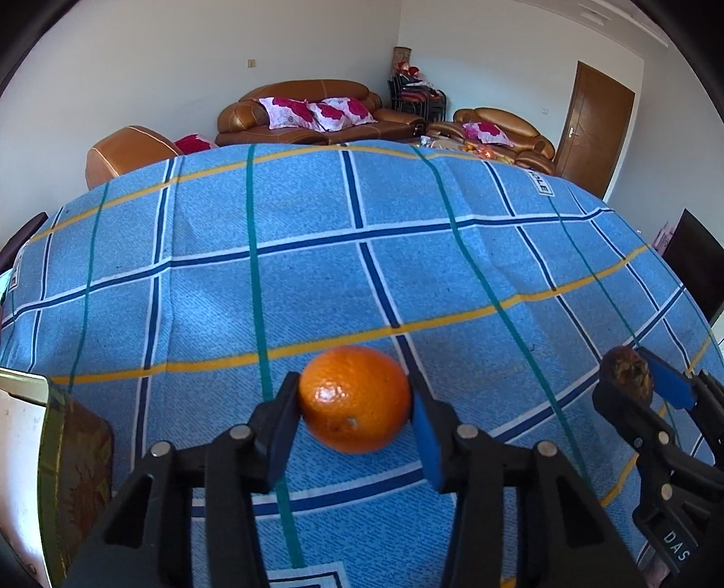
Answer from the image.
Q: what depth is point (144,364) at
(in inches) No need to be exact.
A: 5in
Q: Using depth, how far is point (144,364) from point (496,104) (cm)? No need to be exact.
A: 420cm
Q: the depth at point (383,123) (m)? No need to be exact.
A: 2.43m
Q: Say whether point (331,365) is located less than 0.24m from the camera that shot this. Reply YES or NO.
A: YES
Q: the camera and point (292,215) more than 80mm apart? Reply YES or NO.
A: YES
